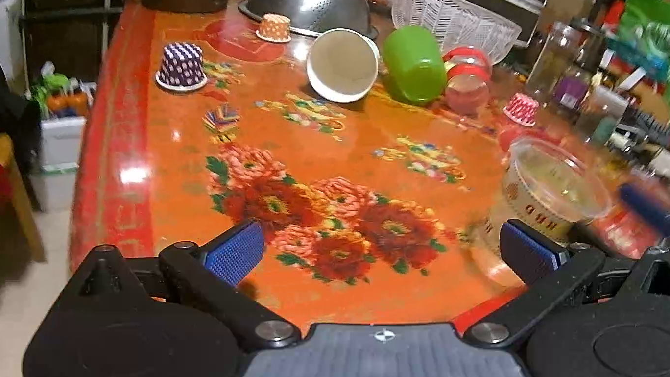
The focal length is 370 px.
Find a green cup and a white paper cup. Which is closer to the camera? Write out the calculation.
Green cup: pixel (414, 71), depth ≈ 39.3 cm
White paper cup: pixel (344, 71), depth ≈ 34.6 cm
Compare the depths: 34.6 < 39.3
Answer: white paper cup
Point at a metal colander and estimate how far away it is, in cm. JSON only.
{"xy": [307, 5], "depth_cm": 53.0}
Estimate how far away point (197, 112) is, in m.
0.273
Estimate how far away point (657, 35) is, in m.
0.855
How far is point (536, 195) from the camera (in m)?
0.182
